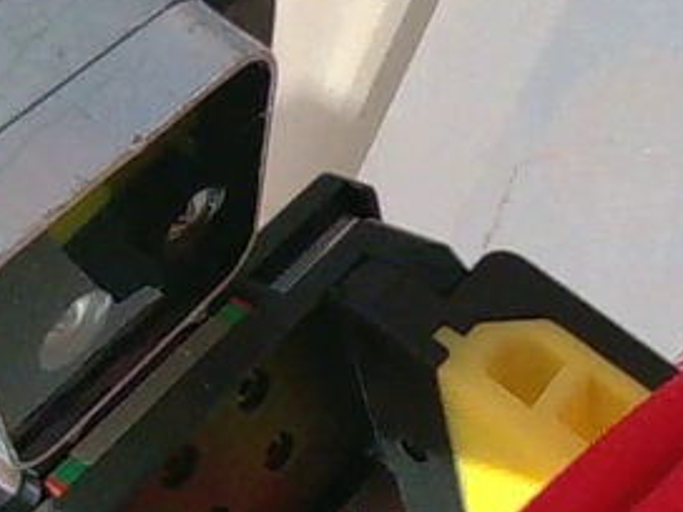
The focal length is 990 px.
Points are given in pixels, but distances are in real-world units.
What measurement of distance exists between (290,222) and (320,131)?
0.597 m

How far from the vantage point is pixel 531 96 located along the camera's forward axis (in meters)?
0.536

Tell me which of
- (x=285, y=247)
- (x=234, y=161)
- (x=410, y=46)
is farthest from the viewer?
(x=410, y=46)

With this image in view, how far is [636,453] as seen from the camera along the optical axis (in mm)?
95

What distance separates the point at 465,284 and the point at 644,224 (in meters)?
0.285

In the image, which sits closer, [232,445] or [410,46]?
[232,445]

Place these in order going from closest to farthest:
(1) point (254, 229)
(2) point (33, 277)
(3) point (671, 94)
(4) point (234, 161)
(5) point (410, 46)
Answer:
(2) point (33, 277) < (4) point (234, 161) < (1) point (254, 229) < (3) point (671, 94) < (5) point (410, 46)

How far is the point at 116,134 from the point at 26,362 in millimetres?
31

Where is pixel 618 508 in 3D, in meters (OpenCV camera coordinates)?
(0.027, 0.024, 0.091)

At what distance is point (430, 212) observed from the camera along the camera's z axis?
0.595 meters

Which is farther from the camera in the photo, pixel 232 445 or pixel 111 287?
pixel 232 445

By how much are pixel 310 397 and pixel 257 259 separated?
0.078ft

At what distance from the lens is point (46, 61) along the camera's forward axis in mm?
98

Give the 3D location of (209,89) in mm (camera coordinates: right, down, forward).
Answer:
(-13, -16, 103)

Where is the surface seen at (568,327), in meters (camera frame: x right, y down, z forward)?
(0.035, 0.011, 0.149)

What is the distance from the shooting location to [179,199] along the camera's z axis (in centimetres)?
11.6

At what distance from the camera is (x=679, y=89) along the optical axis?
0.428 m

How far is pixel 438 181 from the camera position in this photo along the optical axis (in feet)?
1.970

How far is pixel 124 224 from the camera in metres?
0.108

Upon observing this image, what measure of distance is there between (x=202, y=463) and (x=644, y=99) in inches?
14.08

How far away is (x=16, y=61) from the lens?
0.098 metres

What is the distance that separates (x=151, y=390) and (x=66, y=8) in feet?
0.203

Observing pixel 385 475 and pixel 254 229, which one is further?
pixel 385 475
